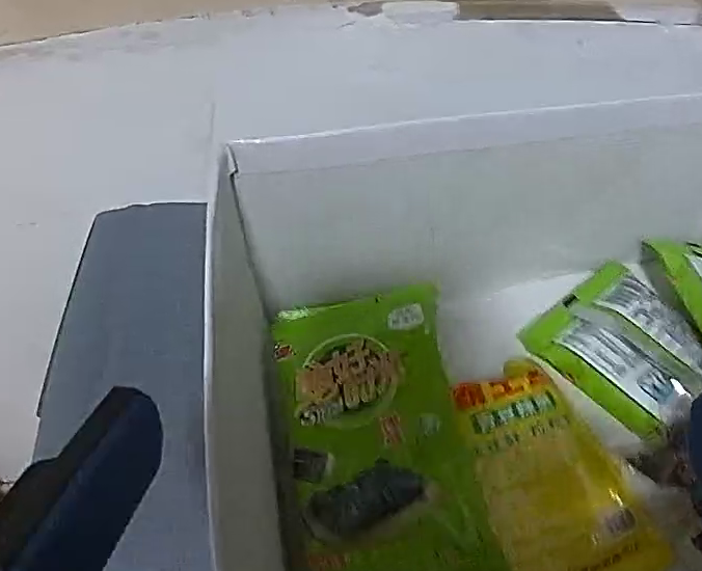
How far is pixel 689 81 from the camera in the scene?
32.2cm

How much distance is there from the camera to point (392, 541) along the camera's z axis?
0.755 ft

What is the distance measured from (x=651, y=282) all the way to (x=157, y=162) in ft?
0.954

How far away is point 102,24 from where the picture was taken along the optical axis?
30.5cm

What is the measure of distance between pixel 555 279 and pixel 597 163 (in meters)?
0.076

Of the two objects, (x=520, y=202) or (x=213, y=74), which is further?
(x=213, y=74)

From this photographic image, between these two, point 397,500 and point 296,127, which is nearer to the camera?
point 397,500

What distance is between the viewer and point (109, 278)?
363 millimetres

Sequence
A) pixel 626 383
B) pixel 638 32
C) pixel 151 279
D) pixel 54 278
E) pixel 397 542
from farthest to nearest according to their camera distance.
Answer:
1. pixel 54 278
2. pixel 151 279
3. pixel 638 32
4. pixel 626 383
5. pixel 397 542

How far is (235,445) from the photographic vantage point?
188 mm

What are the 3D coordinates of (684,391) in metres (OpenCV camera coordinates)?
(0.153, 0.054, 0.266)

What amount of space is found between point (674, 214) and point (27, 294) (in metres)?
0.460

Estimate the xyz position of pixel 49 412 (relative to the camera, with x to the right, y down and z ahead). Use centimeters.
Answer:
(-16.1, 7.1, 31.0)

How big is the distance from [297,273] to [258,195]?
0.167 ft

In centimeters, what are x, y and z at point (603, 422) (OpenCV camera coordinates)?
(11.5, 6.6, 27.6)

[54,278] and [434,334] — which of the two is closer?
[434,334]

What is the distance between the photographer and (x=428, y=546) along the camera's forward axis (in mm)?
228

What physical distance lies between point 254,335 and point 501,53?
7.53 inches

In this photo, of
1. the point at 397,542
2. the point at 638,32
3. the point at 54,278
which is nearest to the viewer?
the point at 397,542

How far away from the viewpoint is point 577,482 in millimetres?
248

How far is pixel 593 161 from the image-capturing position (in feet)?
0.883

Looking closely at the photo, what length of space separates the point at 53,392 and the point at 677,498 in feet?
1.018

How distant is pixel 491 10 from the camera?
0.296m
